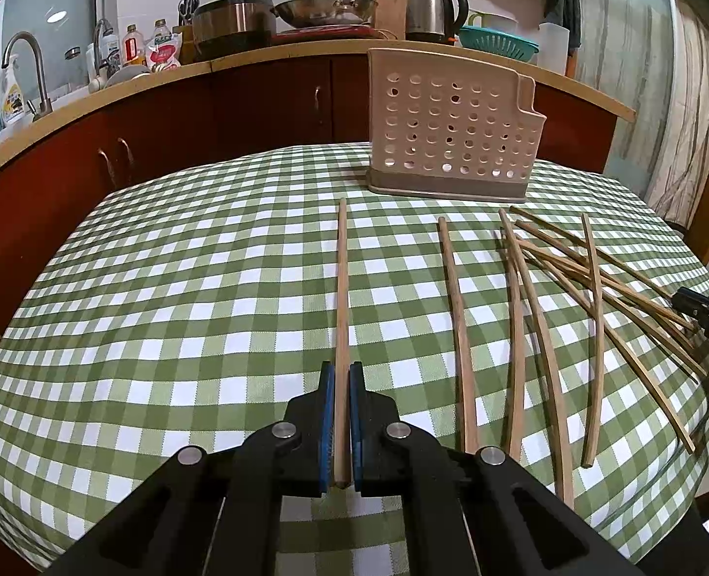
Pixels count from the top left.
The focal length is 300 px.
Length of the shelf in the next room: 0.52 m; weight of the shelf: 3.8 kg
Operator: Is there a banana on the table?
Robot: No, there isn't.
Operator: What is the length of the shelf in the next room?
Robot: The shelf in the next room is 0.52 m long.
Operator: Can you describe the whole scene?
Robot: A two-fingered gripper reaches over a table with a checked cloth, with a thin wooden stick upright in the view between its fingers. More sticks lie to the right, and a container full of holes stands at the far side of the table. Behind it is a curved kitchen counter with a tap, pots and other kitchen items.
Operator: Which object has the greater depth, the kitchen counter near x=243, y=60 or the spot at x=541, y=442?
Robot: The kitchen counter near x=243, y=60
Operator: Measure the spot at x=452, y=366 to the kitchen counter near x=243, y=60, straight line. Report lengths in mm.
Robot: Approximately 843 millimeters
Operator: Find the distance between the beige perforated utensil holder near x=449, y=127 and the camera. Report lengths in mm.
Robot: Approximately 243 millimeters
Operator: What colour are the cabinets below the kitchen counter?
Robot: The cabinets are dark reddish brown.
